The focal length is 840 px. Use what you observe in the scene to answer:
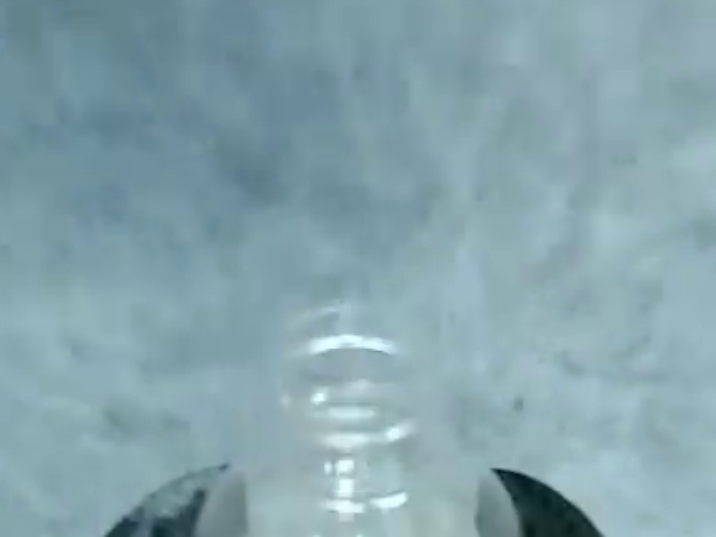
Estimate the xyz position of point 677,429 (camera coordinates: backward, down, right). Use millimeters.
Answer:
(-164, 32, 64)

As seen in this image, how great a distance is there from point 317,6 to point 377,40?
11 mm

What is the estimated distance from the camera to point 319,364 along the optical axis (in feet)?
0.526

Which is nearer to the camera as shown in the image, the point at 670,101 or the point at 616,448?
the point at 670,101

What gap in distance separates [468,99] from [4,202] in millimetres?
83

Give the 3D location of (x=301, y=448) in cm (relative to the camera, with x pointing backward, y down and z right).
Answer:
(-16.2, 3.5, -1.1)

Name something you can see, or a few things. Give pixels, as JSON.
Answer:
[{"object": "clear bottle", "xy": [349, 427]}]

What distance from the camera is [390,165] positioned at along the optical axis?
0.148 m

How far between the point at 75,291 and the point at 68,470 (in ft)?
0.128

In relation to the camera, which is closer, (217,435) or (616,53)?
(616,53)

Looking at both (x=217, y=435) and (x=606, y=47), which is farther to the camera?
(x=217, y=435)

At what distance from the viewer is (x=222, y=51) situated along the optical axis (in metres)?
0.143

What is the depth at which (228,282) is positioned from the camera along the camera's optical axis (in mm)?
157

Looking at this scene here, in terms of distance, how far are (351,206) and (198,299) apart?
0.034 metres

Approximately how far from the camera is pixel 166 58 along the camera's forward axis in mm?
144

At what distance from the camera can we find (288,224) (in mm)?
153

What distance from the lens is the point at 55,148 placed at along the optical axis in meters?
0.150

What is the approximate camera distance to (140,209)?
15.3 centimetres
